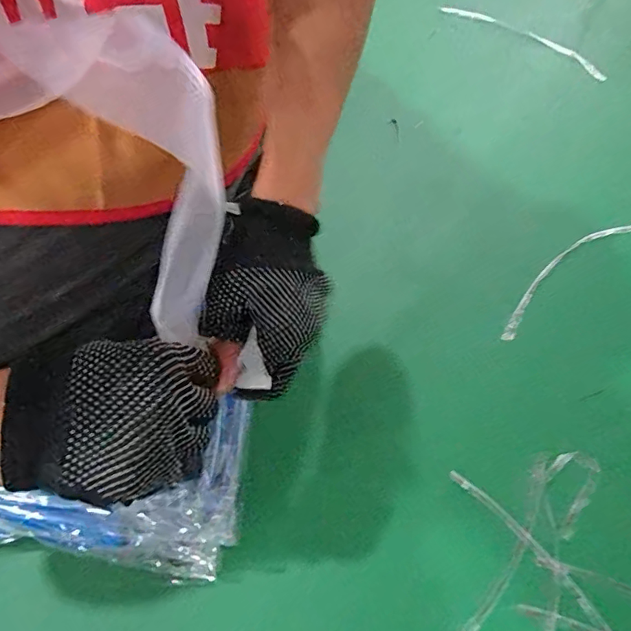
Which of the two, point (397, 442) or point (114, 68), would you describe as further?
point (397, 442)

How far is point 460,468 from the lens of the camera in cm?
45.3

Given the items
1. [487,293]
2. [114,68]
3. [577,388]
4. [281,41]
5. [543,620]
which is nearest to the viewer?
[114,68]

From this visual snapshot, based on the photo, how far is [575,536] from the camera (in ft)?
1.368

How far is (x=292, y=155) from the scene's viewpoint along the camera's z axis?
292 millimetres

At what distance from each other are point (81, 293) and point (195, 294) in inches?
2.53

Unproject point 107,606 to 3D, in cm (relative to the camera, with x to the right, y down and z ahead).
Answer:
(-18.1, 25.5, 42.8)

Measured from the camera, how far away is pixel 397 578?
0.424 meters

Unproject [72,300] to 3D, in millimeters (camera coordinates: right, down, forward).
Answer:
(-138, -8, 282)

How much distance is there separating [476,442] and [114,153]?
40.0 cm

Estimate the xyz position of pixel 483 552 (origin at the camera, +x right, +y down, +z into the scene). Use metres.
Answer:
(0.152, 0.214, 0.417)

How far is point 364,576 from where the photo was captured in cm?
42.9

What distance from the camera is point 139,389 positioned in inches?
9.95

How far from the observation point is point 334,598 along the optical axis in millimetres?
423

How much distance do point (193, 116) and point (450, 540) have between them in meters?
0.402

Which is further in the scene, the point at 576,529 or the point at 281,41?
the point at 576,529

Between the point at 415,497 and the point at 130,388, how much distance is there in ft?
1.000

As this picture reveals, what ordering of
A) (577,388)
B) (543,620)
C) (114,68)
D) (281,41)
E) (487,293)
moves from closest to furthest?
(114,68) < (281,41) < (543,620) < (577,388) < (487,293)

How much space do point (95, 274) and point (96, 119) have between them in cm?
8.5

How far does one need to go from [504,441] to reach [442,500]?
89mm

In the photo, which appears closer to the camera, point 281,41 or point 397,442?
point 281,41

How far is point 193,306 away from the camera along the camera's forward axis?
0.927 feet

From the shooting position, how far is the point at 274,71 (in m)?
0.302
